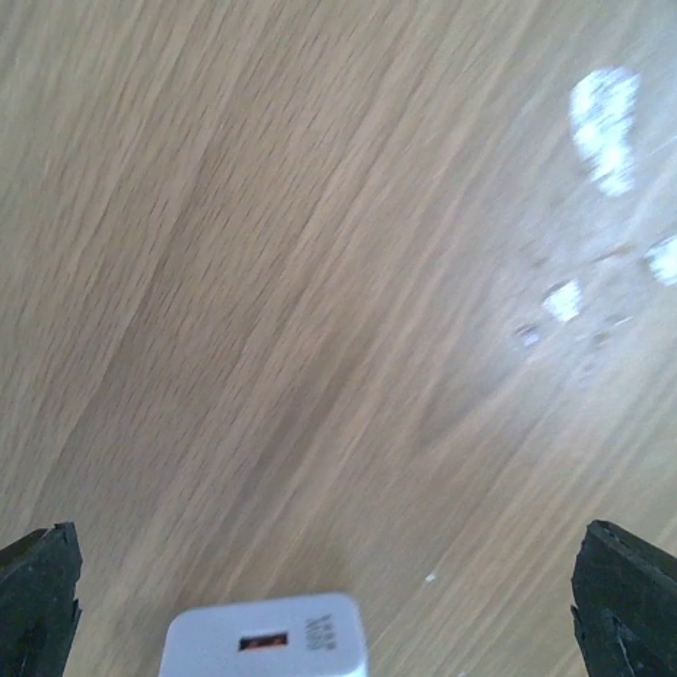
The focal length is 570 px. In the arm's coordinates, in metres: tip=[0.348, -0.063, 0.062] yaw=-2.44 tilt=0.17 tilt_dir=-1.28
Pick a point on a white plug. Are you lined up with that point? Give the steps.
White plug: pixel (298, 648)
Spot straight below the gripper: (310, 435)
Gap right in the image ≈ -0.005 m
Gap up in the image ≈ -0.049 m
Image right, in the arm's axes = (cos(yaw), sin(yaw)) = (cos(-2.44), sin(-2.44)) = (-0.764, -0.645)
Image up, in the arm's axes = (-sin(yaw), cos(yaw)) = (0.645, -0.764)
Move = gap right × image right + gap up × image up = -0.005 × (-0.764, -0.645) + (-0.049) × (0.645, -0.764) = (-0.028, 0.041) m
Goal = tip + move = (0.348, -0.063) + (-0.028, 0.041) = (0.320, -0.022) m
Distance to move = √((-0.028)² + 0.041²) = 0.050 m
Lined up (within 0.02 m)? 0.050 ≥ 0.02, so no
